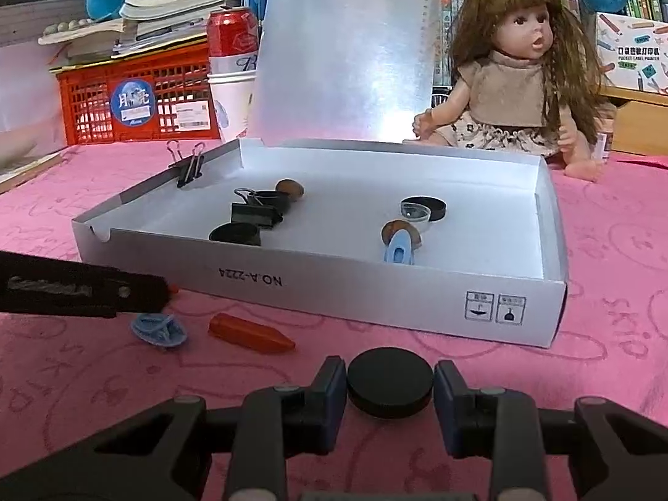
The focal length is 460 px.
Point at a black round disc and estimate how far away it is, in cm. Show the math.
Location: (390, 389)
Endpoints: (389, 347), (389, 419)
Size in the image = 419 - 347 = 72 px
Actual size ≈ 2.6 cm
Distance from the camera = focal length * actual size / size in the image = 460 * 2.6 / 72 = 16.6 cm
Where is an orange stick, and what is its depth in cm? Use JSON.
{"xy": [249, 334], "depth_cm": 20.3}
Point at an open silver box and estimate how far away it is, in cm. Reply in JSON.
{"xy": [394, 297], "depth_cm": 21.3}
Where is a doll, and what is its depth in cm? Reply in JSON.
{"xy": [517, 81], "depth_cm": 46.8}
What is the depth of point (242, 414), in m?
0.082
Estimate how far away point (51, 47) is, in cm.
59.7
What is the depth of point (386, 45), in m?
0.523
